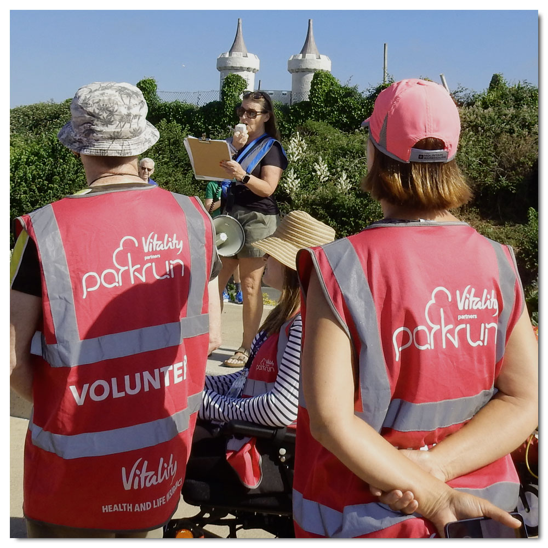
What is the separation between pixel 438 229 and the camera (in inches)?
58.3

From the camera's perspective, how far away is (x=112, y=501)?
194 cm

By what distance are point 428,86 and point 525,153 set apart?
1494 centimetres

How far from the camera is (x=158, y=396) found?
199 cm

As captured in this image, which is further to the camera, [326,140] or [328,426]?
[326,140]

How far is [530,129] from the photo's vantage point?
15.5m

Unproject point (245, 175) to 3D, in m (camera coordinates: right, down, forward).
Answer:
(-0.21, -0.75, 4.74)

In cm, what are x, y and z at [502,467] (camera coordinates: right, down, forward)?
(57, 48, 156)

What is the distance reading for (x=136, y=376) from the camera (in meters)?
1.94

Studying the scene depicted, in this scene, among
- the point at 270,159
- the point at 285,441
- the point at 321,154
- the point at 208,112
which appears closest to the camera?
the point at 285,441

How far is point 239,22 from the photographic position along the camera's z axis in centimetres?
2867

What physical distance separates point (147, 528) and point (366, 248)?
1227 mm

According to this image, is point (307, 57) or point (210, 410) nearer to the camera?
point (210, 410)

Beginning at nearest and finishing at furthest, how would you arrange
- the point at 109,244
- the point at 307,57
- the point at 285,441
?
1. the point at 109,244
2. the point at 285,441
3. the point at 307,57

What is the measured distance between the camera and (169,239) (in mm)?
2006

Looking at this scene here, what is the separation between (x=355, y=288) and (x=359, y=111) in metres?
18.5

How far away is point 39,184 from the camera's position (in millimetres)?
10695

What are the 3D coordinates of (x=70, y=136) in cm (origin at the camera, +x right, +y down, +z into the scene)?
(-66, -44, 201)

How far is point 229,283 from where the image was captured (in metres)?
9.45

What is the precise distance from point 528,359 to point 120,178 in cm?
133

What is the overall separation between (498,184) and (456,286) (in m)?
14.4

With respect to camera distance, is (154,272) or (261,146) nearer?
(154,272)

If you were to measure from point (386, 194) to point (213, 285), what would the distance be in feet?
3.18
